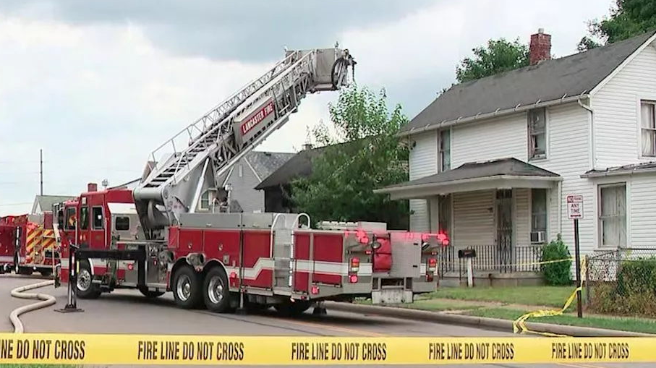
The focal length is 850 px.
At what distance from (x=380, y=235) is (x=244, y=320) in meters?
2.92

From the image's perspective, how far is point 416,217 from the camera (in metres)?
31.0

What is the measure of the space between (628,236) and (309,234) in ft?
39.2

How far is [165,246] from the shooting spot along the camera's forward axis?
1849cm

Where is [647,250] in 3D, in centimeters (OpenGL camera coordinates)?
(825, -172, -2223)

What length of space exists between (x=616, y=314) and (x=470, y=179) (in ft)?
30.4

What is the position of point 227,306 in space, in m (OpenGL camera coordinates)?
(-1.99, -2.42, -16.80)

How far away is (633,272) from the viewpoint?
54.9ft

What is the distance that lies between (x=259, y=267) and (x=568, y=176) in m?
12.3

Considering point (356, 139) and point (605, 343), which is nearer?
point (605, 343)

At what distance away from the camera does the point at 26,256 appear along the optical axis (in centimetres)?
3462

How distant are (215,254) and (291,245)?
7.22ft

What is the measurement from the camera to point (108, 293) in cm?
2335

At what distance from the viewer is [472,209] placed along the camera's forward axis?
92.5 ft

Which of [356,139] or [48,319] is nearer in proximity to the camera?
[48,319]

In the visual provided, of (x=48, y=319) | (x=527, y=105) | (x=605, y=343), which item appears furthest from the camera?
(x=527, y=105)

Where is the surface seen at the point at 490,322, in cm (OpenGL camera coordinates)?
(296, -251, -1554)

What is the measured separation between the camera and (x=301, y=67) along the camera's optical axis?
21.8 metres

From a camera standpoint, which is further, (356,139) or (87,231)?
(356,139)

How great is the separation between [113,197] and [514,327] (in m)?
9.99

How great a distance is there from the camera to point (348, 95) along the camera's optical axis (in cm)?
3196

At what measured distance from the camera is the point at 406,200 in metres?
31.7

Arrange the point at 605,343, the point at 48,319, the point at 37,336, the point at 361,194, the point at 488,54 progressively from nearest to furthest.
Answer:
the point at 37,336
the point at 605,343
the point at 48,319
the point at 361,194
the point at 488,54
